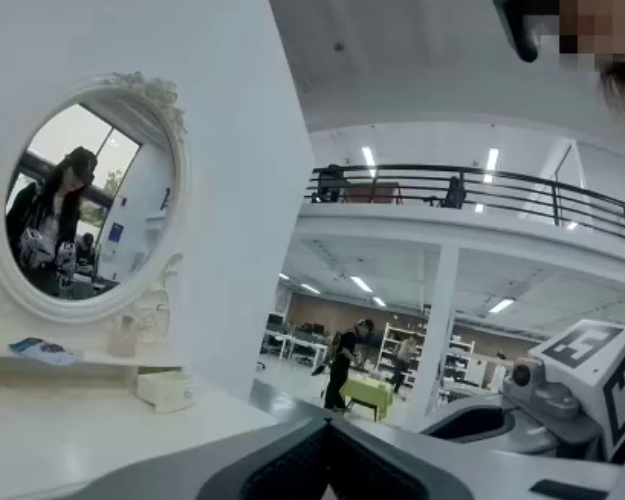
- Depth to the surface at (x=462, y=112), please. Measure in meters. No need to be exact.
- 3.3 m
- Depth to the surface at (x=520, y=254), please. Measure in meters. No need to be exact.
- 2.1 m
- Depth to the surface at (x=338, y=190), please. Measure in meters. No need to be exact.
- 3.8 m
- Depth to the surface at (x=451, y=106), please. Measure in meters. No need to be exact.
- 3.3 m
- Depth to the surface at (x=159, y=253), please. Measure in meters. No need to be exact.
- 0.6 m
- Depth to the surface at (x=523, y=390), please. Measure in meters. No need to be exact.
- 0.1 m
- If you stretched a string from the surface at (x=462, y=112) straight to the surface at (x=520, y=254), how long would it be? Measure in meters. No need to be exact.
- 2.6 m
